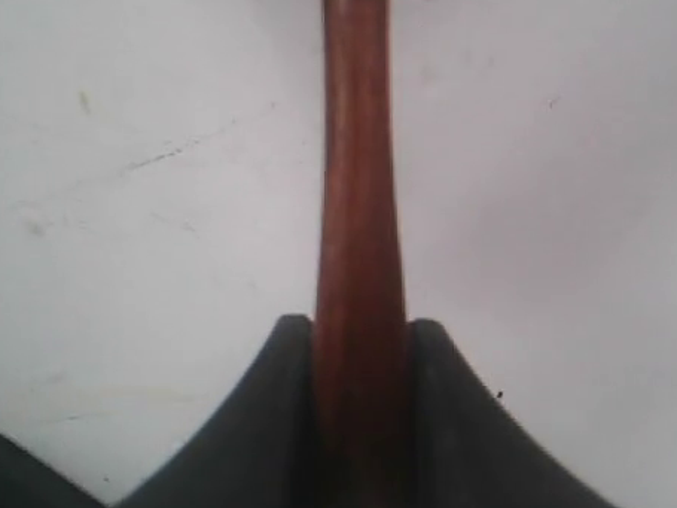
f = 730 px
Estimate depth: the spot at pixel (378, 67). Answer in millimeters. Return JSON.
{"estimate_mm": 100}
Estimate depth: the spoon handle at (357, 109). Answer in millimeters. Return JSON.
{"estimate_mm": 99}
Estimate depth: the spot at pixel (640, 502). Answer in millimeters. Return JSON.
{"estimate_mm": 320}
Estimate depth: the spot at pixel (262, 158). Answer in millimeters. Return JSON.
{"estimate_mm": 217}
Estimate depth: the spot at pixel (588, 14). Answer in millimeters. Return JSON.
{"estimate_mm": 224}
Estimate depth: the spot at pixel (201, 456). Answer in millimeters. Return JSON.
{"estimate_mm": 81}
